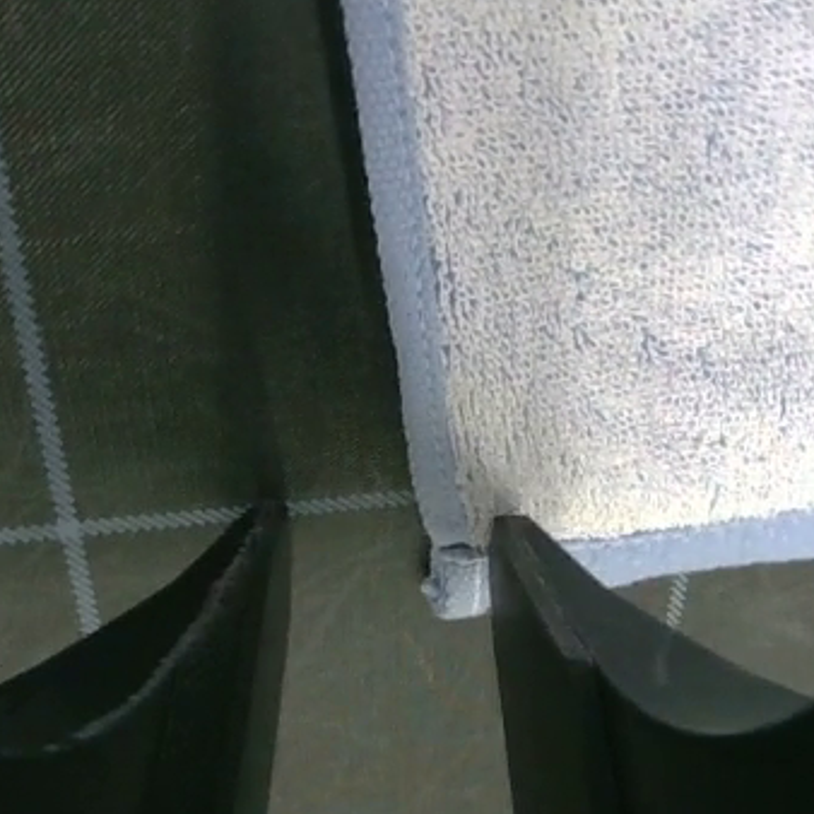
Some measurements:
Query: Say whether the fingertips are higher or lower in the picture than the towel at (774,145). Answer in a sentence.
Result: In the picture, the fingertips appear lower than the towel at (774,145).
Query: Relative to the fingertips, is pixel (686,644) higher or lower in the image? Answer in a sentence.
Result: Pixel (686,644) is lower in the image.
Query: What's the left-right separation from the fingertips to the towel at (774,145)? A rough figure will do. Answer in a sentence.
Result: The side-to-side move that centers the gripper on the towel at (774,145) is 5 centimetres right.
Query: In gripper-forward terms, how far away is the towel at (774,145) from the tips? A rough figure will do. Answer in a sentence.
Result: Along the gripper's pointing direction, the towel at (774,145) lies ahead of the fingertips by 3 centimetres.
